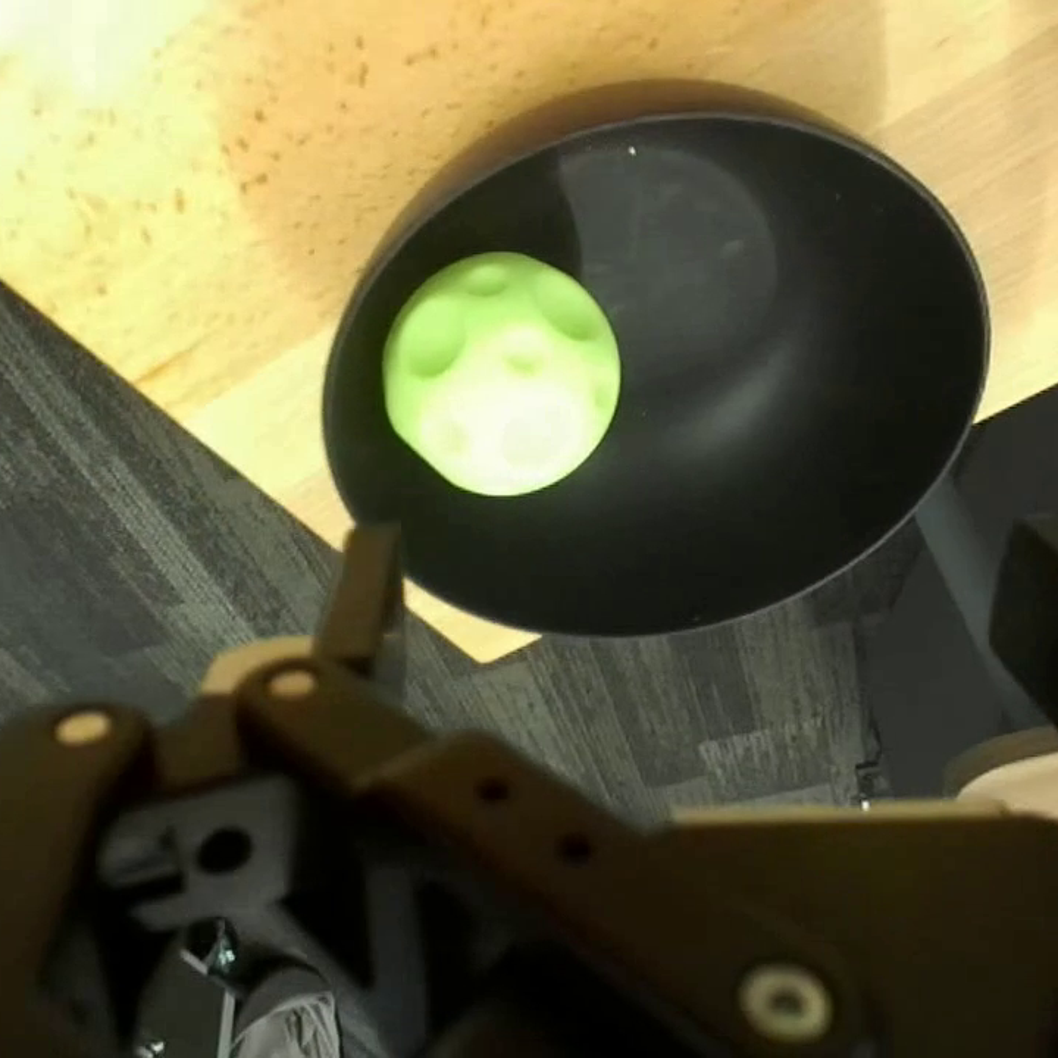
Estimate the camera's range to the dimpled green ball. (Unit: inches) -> 10 inches
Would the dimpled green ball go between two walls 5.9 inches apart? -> yes
